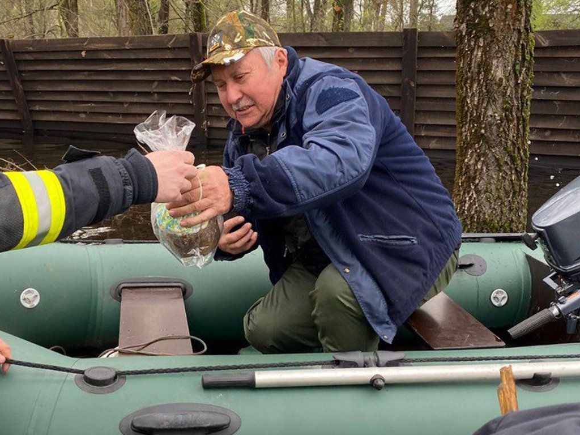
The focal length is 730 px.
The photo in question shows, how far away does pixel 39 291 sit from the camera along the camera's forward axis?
119 inches

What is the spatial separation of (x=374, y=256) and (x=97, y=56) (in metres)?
8.71

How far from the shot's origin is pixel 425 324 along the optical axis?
2775mm

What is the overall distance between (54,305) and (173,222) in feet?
3.43

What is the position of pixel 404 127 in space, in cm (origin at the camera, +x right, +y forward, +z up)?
(39, 254, 31)

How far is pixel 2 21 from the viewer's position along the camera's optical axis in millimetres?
12547

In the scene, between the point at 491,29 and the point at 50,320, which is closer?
the point at 50,320

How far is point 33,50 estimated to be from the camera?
1053cm

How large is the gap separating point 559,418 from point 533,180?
7247mm

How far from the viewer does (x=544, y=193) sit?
7.28 meters

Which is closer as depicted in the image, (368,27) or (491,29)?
(491,29)

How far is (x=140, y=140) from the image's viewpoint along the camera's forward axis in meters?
2.42

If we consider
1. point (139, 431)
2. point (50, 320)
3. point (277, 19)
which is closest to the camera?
point (139, 431)

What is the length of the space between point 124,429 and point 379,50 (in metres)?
7.52

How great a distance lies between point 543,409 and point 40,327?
2.38m

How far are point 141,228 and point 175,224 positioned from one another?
383 centimetres

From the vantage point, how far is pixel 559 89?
332 inches

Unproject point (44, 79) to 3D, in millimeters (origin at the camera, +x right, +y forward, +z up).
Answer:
(-3646, 10733, 2049)

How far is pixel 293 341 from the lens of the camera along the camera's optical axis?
9.20 ft

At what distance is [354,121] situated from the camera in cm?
219

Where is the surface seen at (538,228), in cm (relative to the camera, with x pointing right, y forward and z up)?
(93, 279, -4)

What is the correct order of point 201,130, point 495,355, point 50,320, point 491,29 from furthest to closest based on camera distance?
point 201,130, point 491,29, point 50,320, point 495,355
